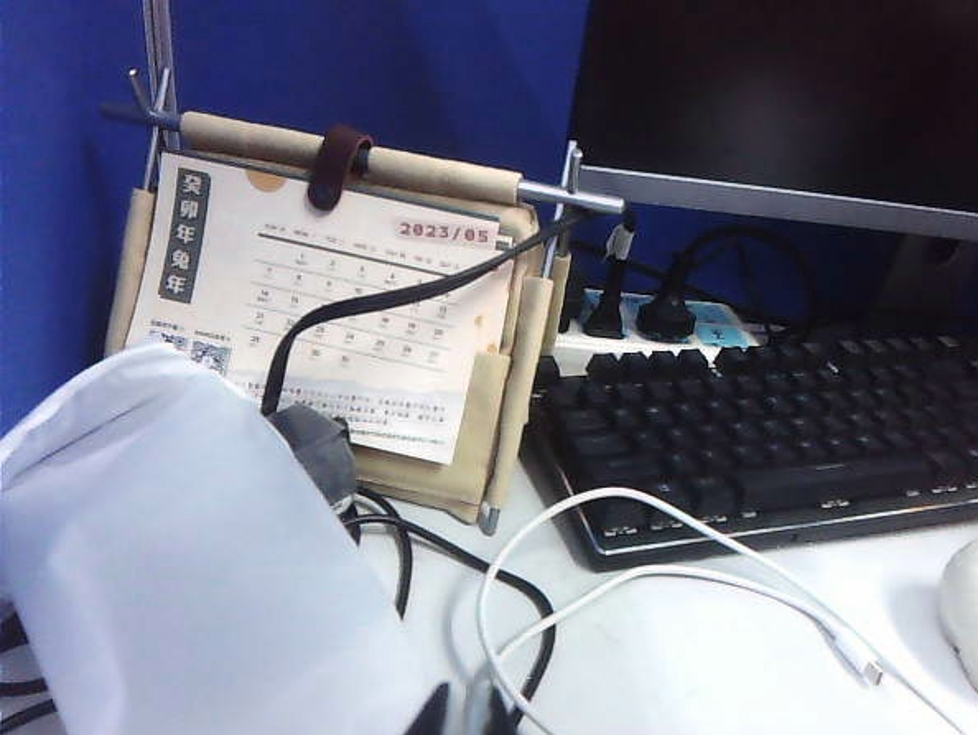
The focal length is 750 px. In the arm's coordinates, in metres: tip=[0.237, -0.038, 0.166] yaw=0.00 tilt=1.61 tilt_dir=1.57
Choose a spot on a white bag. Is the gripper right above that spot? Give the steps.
White bag: at (183, 577)
Going straight down, the gripper lands: below the picture
Error right in the picture ≈ -0.094 m
Error up in the picture ≈ 0.117 m
Picture right, in the arm's axes = (cos(yaw), sin(yaw)) = (cos(0.00), sin(0.00)) = (1.000, 0.000)
Picture up, in the arm's axes = (-sin(yaw), cos(yaw)) = (0.000, 1.000)
Move = error right × picture right + error up × picture up = -0.094 × (1.000, 0.000) + 0.117 × (0.000, 1.000) = (-0.094, 0.117) m
Goal = tip + move = (0.237, -0.038) + (-0.094, 0.117) = (0.143, 0.079) m
Length of the move = √((-0.094)² + 0.117²) = 0.150 m
Lined up (within 0.02 m)? 0.150 ≥ 0.02, so no
